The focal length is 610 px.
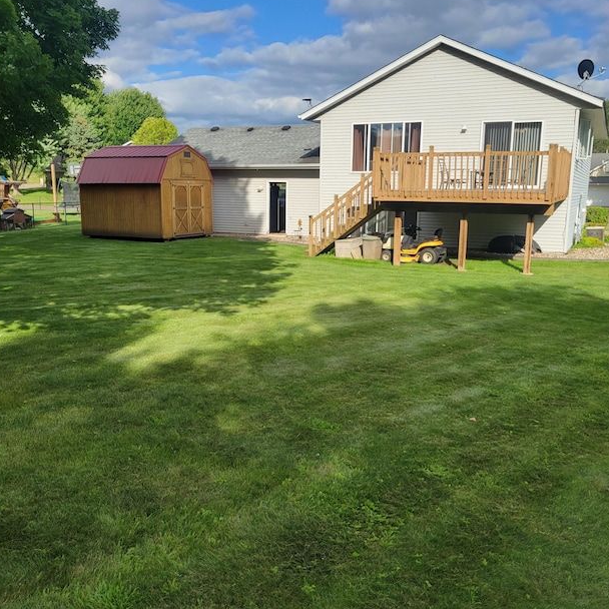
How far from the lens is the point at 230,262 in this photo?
1502 cm

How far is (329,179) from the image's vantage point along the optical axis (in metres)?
20.3

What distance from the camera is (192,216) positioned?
72.1 feet

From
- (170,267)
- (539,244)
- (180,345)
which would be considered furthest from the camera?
(539,244)

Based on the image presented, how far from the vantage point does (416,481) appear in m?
4.01

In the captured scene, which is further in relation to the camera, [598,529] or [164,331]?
[164,331]

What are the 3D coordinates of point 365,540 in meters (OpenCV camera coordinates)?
(0.34, 1.31, 3.37)

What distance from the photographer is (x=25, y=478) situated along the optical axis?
397 cm

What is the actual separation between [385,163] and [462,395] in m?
9.87

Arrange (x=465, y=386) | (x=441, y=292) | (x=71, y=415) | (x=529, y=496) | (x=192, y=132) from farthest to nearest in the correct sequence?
(x=192, y=132) → (x=441, y=292) → (x=465, y=386) → (x=71, y=415) → (x=529, y=496)

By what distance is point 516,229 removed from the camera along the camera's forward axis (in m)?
18.2

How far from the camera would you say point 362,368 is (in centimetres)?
642

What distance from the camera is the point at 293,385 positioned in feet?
19.1

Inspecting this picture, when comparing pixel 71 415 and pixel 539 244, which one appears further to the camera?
pixel 539 244

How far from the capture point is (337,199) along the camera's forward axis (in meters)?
16.1

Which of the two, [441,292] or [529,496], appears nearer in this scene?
[529,496]

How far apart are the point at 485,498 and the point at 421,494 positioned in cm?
40

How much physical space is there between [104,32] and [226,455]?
23159 millimetres

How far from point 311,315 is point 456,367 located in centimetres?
293

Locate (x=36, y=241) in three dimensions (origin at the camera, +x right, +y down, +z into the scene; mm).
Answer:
(-8656, -2023, 19778)

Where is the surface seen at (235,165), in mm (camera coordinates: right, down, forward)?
(-2595, -5251, 23098)

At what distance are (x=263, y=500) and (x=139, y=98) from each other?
83.3m

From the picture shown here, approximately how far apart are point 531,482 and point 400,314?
5.25 metres
